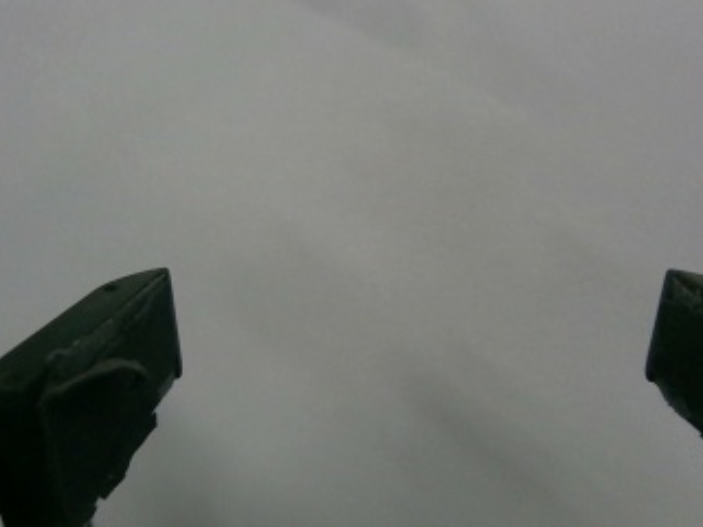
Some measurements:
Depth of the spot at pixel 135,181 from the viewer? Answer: Around 21.1 centimeters.
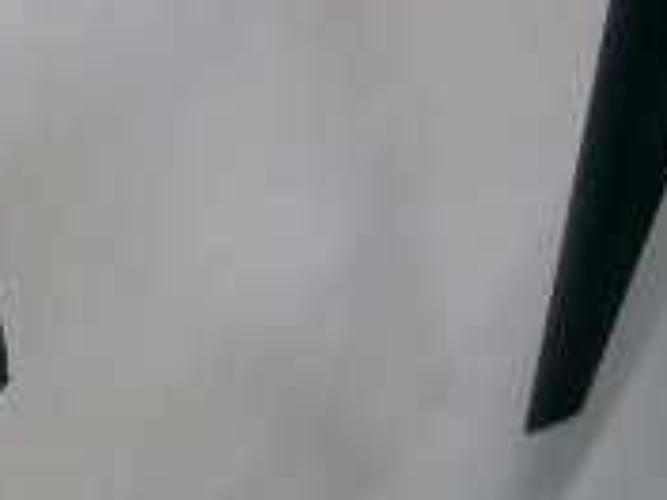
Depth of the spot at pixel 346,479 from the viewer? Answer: Around 17.5 centimeters.
